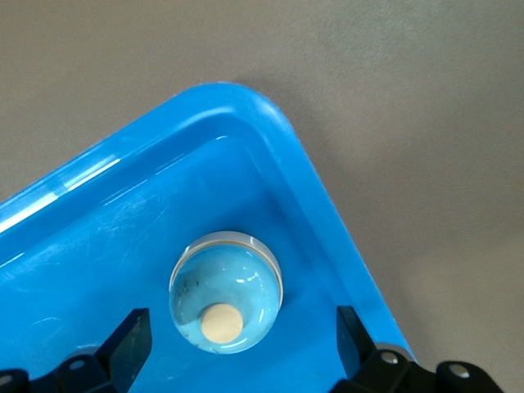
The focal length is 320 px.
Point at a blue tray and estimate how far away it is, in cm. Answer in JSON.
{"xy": [270, 132], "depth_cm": 14.1}
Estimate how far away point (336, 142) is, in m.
0.175
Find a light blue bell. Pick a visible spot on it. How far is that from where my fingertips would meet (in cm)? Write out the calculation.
Where the fingertips would meet: pixel (243, 313), depth ~ 16.4 cm
Light blue bell: pixel (227, 302), depth ~ 15.1 cm
Forward = object depth - fingertip depth = 15.1 - 16.4 = -1.3 cm
Right of the fingertips ~ -0.7 cm
Down from the fingertips ~ -1.0 cm
Distance = sqrt(forward**2 + right**2 + down**2) = sqrt((-1.3)**2 + (-0.7)**2 + (-1.0)**2) = 1.8 cm
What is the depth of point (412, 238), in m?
0.187
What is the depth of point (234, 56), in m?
0.165
